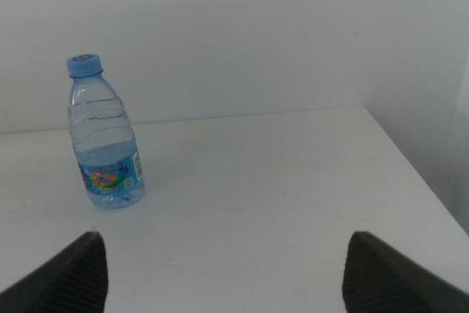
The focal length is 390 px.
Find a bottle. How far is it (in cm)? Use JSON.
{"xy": [103, 137], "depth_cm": 41.0}
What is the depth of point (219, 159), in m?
0.528
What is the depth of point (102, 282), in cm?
11.4
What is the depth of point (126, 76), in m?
0.627
